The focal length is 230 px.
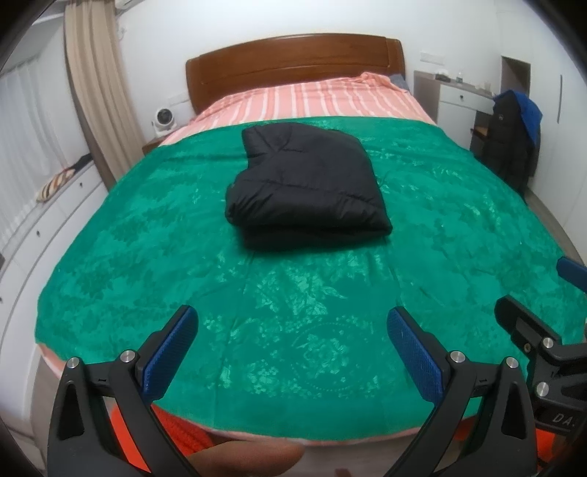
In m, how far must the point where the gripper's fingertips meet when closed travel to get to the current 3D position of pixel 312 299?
0.193

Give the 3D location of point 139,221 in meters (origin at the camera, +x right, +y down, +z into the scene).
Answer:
(-0.438, -0.065, 0.553)

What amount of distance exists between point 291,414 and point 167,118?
2.378 metres

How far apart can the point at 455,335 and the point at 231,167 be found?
0.734 metres

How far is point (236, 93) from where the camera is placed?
159.4 centimetres

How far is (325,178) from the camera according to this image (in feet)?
1.173

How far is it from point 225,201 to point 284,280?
29.7cm

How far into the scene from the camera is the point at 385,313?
28.2 centimetres

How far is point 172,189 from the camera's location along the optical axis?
0.652 metres

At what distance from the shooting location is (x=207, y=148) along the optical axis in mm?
865

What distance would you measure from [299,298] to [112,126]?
2.302 meters

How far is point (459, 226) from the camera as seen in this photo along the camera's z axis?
14.91 inches

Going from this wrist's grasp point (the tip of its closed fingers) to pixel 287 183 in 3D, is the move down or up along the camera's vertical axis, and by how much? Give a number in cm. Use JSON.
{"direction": "up", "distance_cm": 12.7}

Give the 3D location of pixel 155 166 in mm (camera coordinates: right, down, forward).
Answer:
(-625, -359, 876)

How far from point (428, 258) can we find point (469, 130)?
1921 mm

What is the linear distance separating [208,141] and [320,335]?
983mm

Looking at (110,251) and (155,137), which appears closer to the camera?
(110,251)

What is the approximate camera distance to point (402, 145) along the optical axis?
2.340 feet

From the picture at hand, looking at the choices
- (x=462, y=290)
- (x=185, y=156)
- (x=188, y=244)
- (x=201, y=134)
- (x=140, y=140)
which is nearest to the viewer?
(x=462, y=290)

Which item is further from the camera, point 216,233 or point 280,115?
point 280,115

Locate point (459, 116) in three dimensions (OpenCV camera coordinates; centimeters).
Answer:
(139.6, -104.5, 126.0)

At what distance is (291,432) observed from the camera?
188mm

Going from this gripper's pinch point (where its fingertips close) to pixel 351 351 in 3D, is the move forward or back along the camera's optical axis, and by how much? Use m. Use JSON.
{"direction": "forward", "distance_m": 0.122}

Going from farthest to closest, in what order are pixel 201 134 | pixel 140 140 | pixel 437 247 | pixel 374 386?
pixel 140 140
pixel 201 134
pixel 437 247
pixel 374 386

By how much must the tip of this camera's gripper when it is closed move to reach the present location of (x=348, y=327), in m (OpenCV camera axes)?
(0.077, 0.075, 0.147)

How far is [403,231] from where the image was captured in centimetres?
38.7

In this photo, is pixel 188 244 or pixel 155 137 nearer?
pixel 188 244
